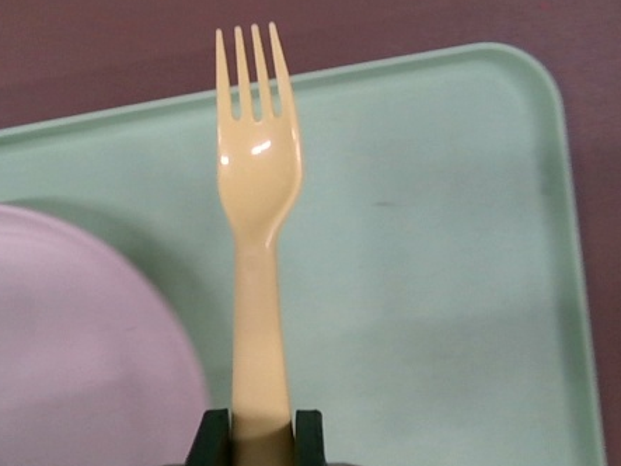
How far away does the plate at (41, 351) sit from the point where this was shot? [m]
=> Approximately 0.246 metres.
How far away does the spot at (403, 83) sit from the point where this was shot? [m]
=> Approximately 0.246 metres.
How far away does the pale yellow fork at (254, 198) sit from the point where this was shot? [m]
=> Approximately 0.163 metres.
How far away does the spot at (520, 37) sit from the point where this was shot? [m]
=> Approximately 0.249 metres.
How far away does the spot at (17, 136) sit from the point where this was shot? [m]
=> Approximately 0.235 metres.
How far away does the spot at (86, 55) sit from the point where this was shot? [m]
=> Approximately 0.242 metres.
